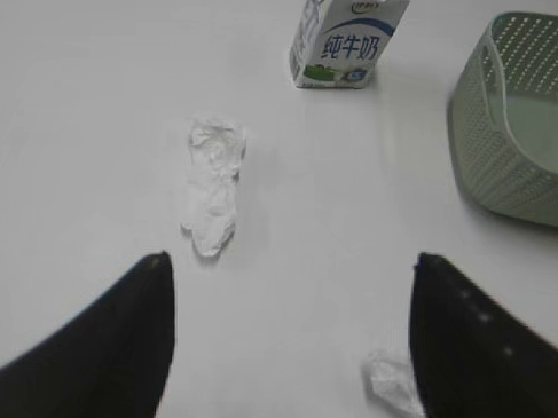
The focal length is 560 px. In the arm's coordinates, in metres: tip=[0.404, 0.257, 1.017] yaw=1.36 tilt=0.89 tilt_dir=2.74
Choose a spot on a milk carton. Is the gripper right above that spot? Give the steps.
Milk carton: pixel (355, 6)
Going straight down, the gripper lands at: (183, 395)
Offset right in the picture ≈ 0.092 m
Offset up in the picture ≈ 0.256 m
Picture right, in the arm's axes = (cos(yaw), sin(yaw)) = (cos(1.36), sin(1.36)) = (0.209, 0.978)
Picture up, in the arm's axes = (-sin(yaw), cos(yaw)) = (-0.978, 0.209)
Move = offset right × picture right + offset up × picture up = 0.092 × (0.209, 0.978) + 0.256 × (-0.978, 0.209) = (-0.231, 0.143) m
Target = tip + move = (0.404, 0.257) + (-0.231, 0.143) = (0.173, 0.400) m
Length of the move = √((-0.231)² + 0.143²) = 0.272 m
Lined up (within 0.02 m)? 0.272 ≥ 0.02, so no
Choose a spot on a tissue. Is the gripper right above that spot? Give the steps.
Tissue: pixel (218, 137)
Going straight down, the gripper lands at: (183, 395)
Offset right in the picture ≈ 0.006 m
Offset up in the picture ≈ 0.167 m
Picture right, in the arm's axes = (cos(yaw), sin(yaw)) = (cos(1.36), sin(1.36)) = (0.209, 0.978)
Picture up, in the arm's axes = (-sin(yaw), cos(yaw)) = (-0.978, 0.209)
Move = offset right × picture right + offset up × picture up = 0.006 × (0.209, 0.978) + 0.167 × (-0.978, 0.209) = (-0.162, 0.041) m
Target = tip + move = (0.404, 0.257) + (-0.162, 0.041) = (0.242, 0.298) m
Length of the move = √((-0.162)² + 0.041²) = 0.167 m
Lined up (within 0.02 m)? 0.167 ≥ 0.02, so no
